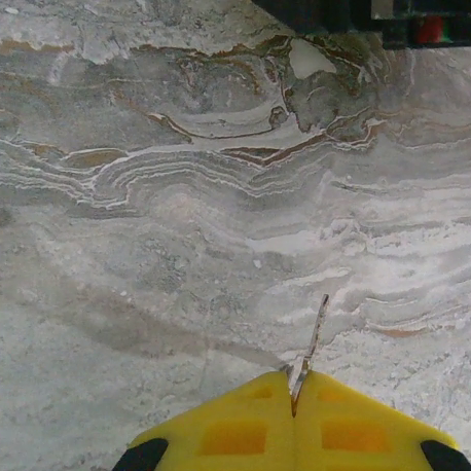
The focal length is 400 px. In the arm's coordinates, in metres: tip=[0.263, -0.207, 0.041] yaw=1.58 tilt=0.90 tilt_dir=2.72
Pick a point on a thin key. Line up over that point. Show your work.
Thin key: at (318, 325)
Going straight down, the gripper lands at: (244, 394)
Error right in the picture ≈ 0.025 m
Error up in the picture ≈ 0.021 m
Picture right, in the arm's axes = (cos(yaw), sin(yaw)) = (cos(1.58), sin(1.58)) = (-0.009, 1.000)
Picture up, in the arm's axes = (-sin(yaw), cos(yaw)) = (-1.000, -0.009)
Move = error right × picture right + error up × picture up = 0.025 × (-0.009, 1.000) + 0.021 × (-1.000, -0.009) = (-0.021, 0.025) m
Target = tip + move = (0.263, -0.207) + (-0.021, 0.025) = (0.242, -0.182) m
Distance to move = √((-0.021)² + 0.025²) = 0.033 m
Lined up before moving (within 0.02 m)? 0.033 ≥ 0.02, so no
